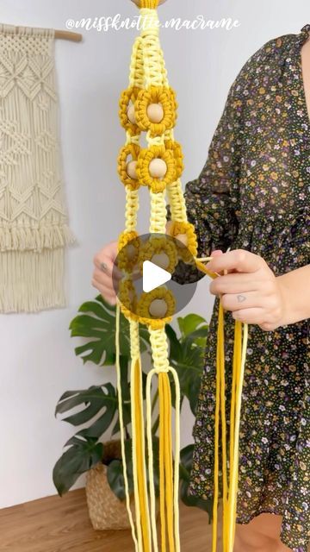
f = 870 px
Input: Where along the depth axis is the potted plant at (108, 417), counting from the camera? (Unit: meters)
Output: 2.336 m.
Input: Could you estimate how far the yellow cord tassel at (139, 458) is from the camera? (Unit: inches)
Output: 52.4 in.
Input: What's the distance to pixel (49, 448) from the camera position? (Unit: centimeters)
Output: 261.6 cm.
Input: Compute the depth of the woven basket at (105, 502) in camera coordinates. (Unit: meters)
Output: 2.367 m.
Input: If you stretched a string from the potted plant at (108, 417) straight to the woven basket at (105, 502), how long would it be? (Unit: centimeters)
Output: 23.7 cm.
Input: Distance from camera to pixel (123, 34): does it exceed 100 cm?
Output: Yep.
